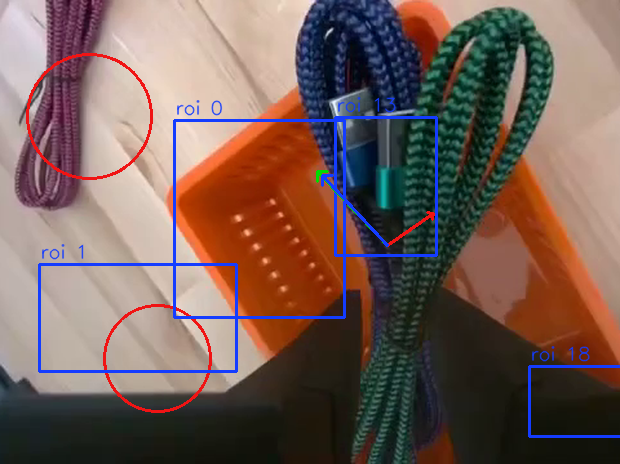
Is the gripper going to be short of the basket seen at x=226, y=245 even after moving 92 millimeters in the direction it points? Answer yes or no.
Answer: no
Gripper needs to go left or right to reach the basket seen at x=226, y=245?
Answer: left
